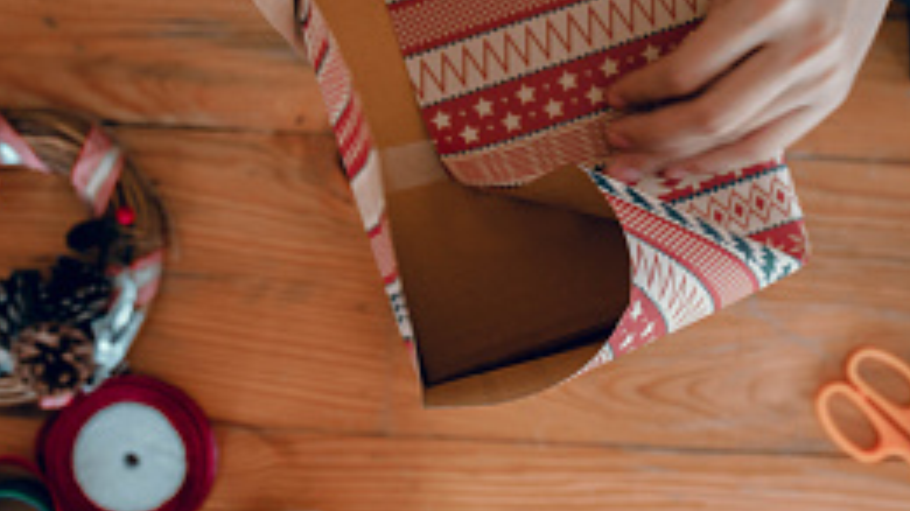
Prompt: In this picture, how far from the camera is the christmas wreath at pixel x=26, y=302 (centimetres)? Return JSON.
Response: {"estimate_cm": 66.8}

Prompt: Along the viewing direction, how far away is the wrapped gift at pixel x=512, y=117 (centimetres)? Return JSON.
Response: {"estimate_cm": 56.6}

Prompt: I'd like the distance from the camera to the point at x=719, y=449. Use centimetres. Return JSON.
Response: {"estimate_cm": 70.9}

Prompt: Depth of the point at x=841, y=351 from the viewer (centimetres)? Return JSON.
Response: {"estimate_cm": 71.1}

